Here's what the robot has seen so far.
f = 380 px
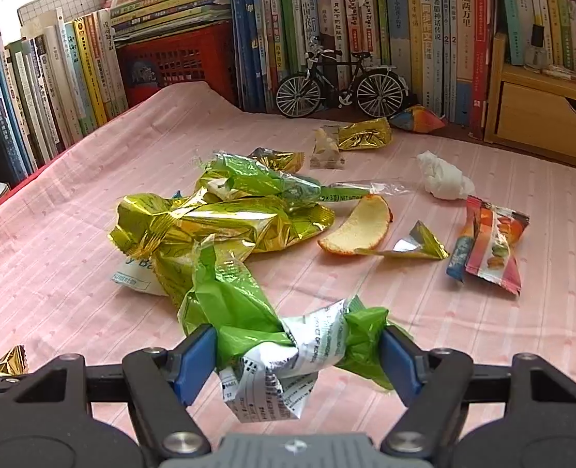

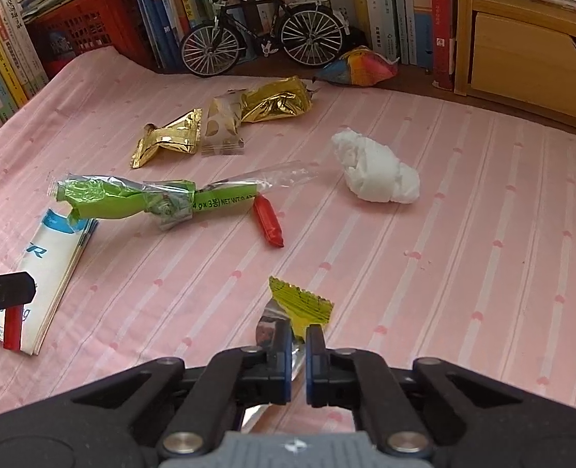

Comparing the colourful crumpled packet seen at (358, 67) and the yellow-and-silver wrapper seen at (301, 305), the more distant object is the colourful crumpled packet.
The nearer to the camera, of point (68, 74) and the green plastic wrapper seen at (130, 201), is the green plastic wrapper seen at (130, 201).
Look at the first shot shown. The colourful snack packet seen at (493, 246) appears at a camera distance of 25.5 centimeters.
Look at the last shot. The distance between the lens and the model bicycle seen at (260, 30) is 37.9 centimeters.
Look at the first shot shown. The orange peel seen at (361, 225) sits 31.4 centimeters from the camera.
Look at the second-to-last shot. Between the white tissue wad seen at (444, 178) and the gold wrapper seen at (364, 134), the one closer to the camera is the white tissue wad.
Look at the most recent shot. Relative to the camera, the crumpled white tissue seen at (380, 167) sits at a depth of 22.6 centimeters.
